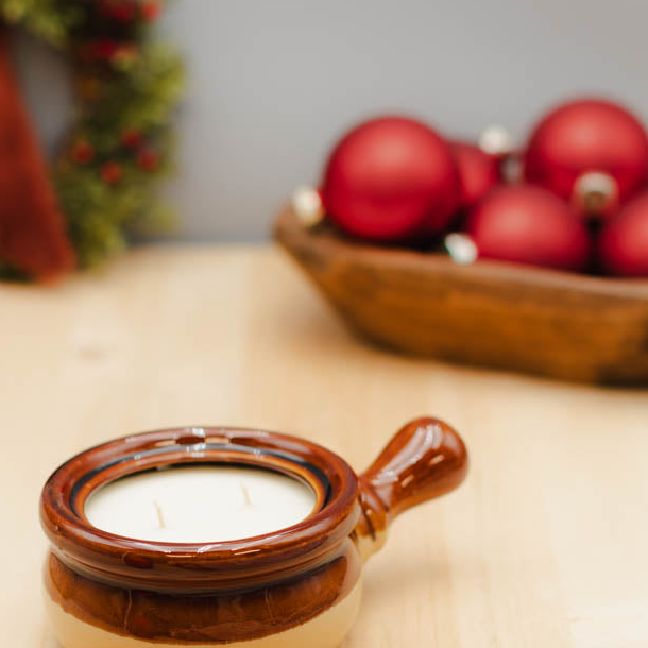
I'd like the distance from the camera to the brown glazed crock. 0.764 metres.
